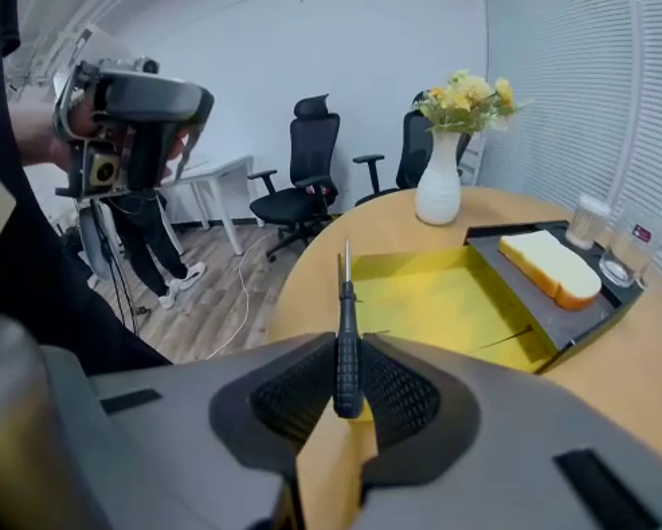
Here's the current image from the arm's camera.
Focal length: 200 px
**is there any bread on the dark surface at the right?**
yes, there's a slice of bread on it.

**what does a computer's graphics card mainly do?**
renders images for the display

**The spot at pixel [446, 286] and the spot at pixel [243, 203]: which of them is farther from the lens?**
The spot at pixel [243, 203]

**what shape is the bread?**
a flat, squarish slice

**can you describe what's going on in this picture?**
a gripper is holding a dark-handled tool in front of a wooden table in an office-like room. on the table there's a yellow-lined box, a slice of bread, some clear containers and a vase of flowers. black office chairs stand in the background, and someone on the left is holding another device.

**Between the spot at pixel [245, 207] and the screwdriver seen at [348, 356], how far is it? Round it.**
2.2 m

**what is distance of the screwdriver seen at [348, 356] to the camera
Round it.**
0.1 m

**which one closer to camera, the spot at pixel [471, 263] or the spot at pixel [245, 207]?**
The spot at pixel [471, 263]

